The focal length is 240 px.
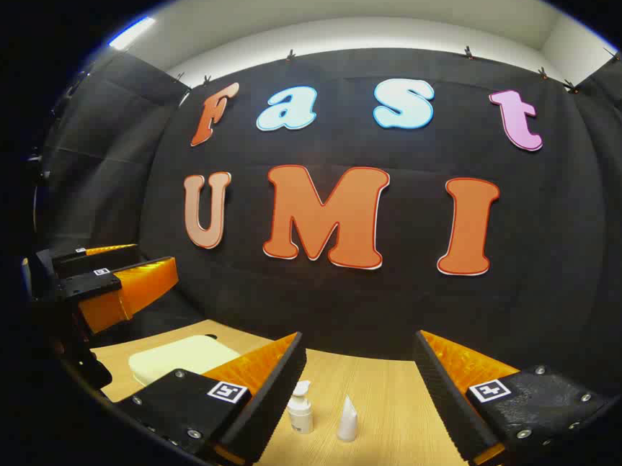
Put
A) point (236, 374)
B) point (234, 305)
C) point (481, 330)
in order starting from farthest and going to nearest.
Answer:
point (234, 305)
point (481, 330)
point (236, 374)

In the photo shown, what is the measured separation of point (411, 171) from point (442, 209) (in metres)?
0.13

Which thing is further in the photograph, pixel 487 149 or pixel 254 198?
pixel 254 198

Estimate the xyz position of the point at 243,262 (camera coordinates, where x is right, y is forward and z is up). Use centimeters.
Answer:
(-21.8, 70.6, -10.4)

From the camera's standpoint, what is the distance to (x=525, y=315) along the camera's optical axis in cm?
40.6

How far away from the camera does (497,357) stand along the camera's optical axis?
44.1 centimetres

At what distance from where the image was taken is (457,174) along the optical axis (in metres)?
0.47

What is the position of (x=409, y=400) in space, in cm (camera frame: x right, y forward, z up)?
(21.4, 38.5, -47.7)

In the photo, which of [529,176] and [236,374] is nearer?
[236,374]

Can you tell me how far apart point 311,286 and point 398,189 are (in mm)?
375

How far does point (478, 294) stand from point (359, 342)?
0.38 meters

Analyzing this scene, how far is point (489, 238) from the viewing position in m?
0.45

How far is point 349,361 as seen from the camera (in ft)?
2.00

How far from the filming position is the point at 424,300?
0.53 meters

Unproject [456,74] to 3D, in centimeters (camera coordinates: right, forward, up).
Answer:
(40.8, 43.6, 56.7)

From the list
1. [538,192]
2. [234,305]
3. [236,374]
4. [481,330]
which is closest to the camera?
[236,374]

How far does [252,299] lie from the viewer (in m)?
0.72

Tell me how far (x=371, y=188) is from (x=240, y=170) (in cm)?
42.6

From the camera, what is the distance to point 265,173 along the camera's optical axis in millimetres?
665

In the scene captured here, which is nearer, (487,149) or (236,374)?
(236,374)

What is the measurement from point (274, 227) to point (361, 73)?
614mm

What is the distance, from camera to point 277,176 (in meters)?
0.65

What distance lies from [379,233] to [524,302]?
0.50m
